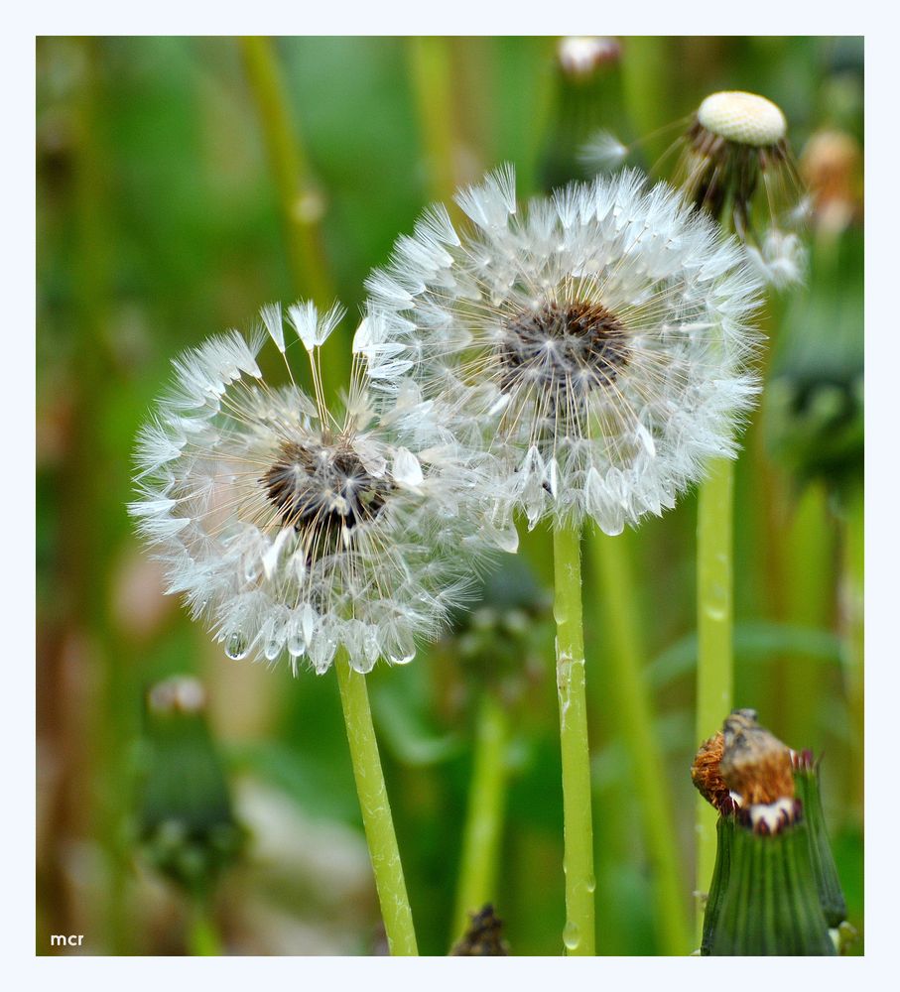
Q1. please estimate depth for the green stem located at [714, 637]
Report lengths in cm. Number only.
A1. 20.6

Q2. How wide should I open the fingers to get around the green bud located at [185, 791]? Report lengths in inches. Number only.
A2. 0.4

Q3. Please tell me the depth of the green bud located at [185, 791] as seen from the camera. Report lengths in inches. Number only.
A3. 9.1

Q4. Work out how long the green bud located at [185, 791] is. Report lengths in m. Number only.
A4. 0.028

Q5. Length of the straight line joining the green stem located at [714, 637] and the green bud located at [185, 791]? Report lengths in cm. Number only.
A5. 7.2

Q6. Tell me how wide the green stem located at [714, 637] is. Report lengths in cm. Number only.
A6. 0.4

